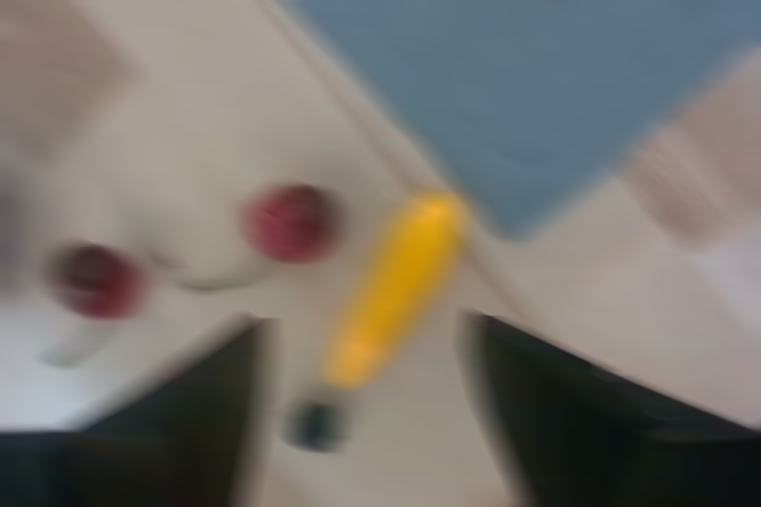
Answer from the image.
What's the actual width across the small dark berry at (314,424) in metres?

0.015 m

